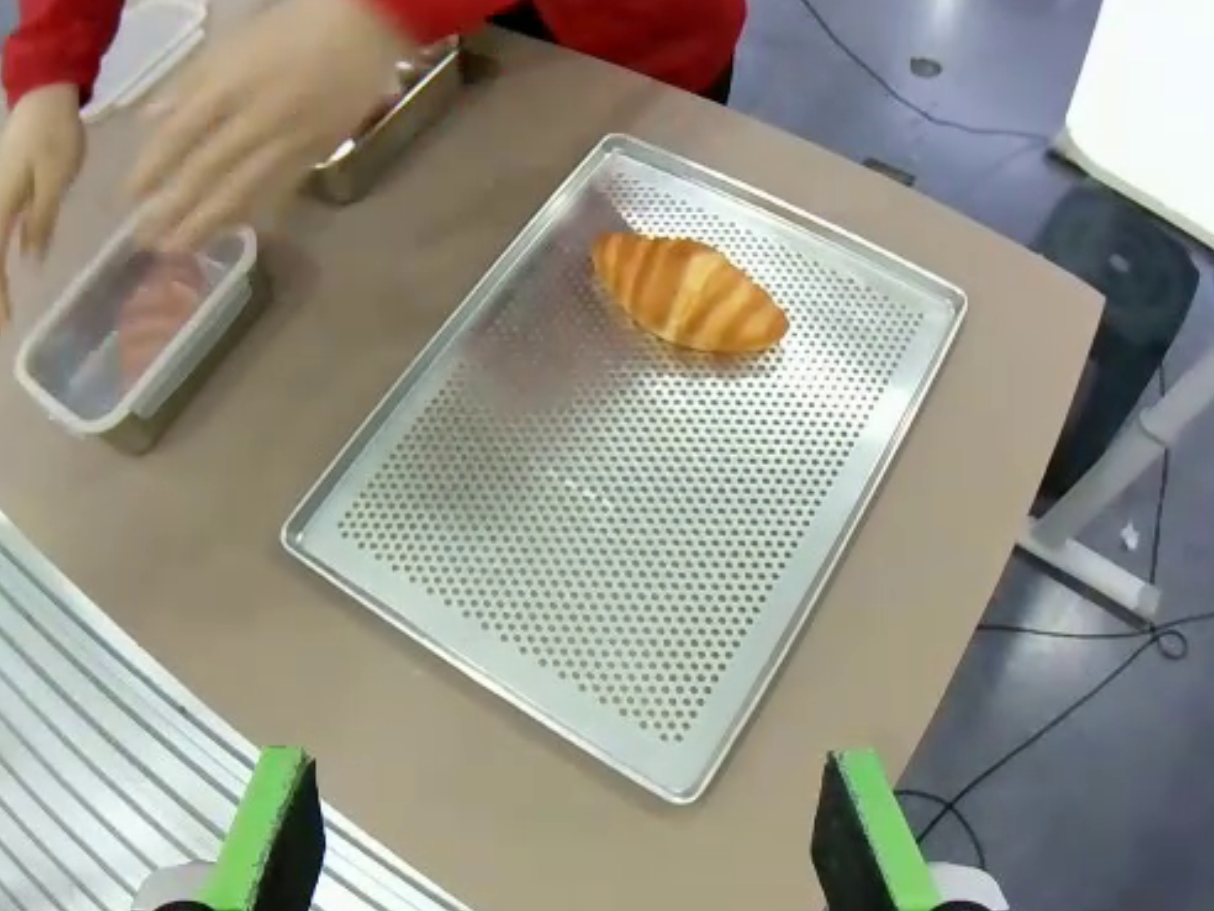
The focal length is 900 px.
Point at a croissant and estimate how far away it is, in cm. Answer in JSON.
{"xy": [674, 285], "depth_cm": 56.4}
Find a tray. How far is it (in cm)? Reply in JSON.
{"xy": [608, 514], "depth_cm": 55.5}
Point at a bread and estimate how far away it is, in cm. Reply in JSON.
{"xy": [169, 292], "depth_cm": 60.8}
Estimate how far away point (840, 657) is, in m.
0.511
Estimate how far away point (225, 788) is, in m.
0.638
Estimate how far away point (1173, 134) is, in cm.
66.4
